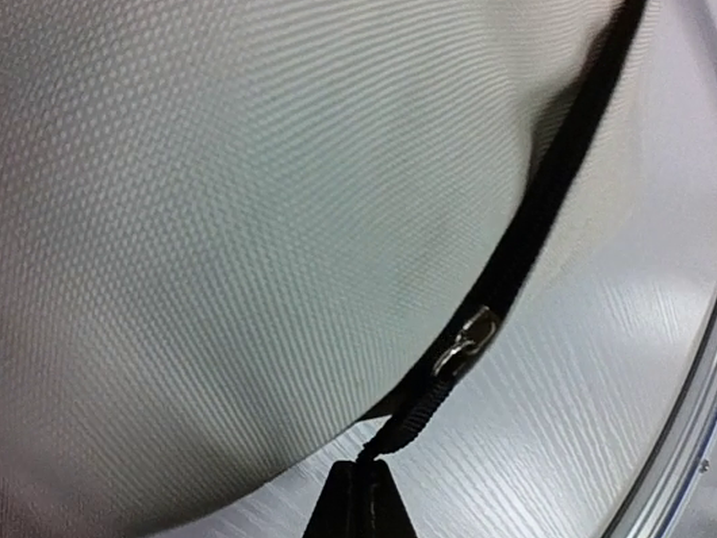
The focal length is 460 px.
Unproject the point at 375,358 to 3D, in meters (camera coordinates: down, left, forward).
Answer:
(0.020, -0.004, 0.102)

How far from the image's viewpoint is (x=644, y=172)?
0.20 metres

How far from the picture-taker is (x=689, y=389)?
9.93 inches

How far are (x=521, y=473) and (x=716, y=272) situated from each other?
25.2 cm

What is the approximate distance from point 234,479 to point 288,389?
1.01 inches

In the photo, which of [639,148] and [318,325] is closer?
[318,325]

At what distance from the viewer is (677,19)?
9.53 inches

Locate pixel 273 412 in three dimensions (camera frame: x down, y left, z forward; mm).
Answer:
(30, 18, 93)

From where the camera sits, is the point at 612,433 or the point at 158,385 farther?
the point at 612,433

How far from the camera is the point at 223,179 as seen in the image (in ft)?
0.24

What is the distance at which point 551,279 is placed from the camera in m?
0.16

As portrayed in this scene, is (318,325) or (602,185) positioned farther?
(602,185)

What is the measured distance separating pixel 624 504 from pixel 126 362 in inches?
10.90

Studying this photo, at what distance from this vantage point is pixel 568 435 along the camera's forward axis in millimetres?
178

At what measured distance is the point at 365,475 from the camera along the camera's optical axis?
0.09m

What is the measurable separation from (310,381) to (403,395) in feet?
0.09

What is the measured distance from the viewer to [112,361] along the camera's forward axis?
0.07 m

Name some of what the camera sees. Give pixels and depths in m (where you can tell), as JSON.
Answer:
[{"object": "zipper", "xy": [579, 129]}, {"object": "metal slider", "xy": [468, 335], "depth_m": 0.115}]
